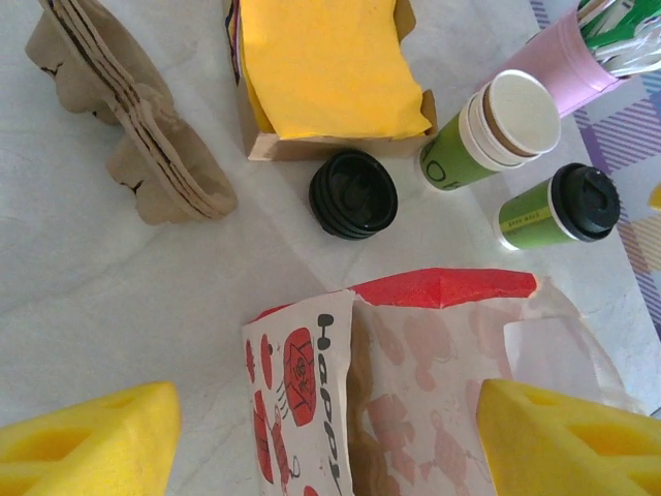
- would 20 cm of forward travel leave the gripper short of the round black plastic lid at 586,198
- Yep.
- Left or right of the claw is the round black plastic lid at 586,198?
- right
